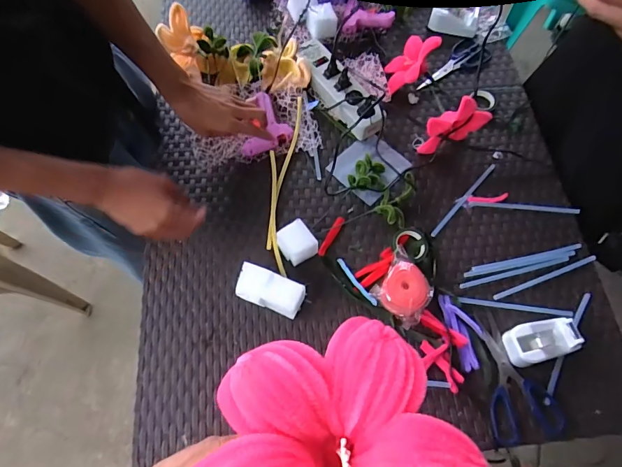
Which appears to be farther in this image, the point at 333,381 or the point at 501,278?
the point at 501,278

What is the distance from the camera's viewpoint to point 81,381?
1.312 m

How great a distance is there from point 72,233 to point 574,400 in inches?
31.87

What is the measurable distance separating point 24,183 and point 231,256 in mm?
299

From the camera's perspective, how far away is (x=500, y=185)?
74.4 cm

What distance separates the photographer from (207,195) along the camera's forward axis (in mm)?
729

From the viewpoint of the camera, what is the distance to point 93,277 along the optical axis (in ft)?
4.500

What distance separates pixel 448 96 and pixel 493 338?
48.1cm

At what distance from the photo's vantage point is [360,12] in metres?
0.849

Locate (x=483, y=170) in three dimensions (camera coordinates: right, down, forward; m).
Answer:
(0.315, -0.114, 0.752)

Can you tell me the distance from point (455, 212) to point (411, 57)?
1.041 feet

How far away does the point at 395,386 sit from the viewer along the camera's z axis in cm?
16.2

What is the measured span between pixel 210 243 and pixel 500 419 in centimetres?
51.0

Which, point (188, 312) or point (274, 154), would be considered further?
point (274, 154)

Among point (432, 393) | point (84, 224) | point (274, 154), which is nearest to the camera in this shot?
point (432, 393)

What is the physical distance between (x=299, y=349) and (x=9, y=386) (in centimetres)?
146.1

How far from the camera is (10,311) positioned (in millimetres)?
1355

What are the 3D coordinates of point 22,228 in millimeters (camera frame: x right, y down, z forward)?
(-1006, -16, 1436)

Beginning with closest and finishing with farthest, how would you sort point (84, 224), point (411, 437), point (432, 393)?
point (411, 437) → point (432, 393) → point (84, 224)

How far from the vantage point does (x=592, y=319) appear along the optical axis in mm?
651

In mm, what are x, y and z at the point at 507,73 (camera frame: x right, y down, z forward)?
(406, -330, 850)

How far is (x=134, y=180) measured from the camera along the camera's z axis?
537 millimetres
